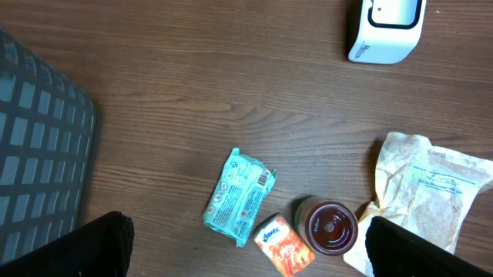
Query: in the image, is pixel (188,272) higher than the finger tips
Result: No.
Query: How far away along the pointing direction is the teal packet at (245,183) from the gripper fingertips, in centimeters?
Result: 22.9 cm ahead.
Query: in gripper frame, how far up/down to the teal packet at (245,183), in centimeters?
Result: The gripper should go 14.6 cm down.
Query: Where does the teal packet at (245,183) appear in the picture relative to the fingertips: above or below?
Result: In the picture, the teal packet at (245,183) is above the fingertips.
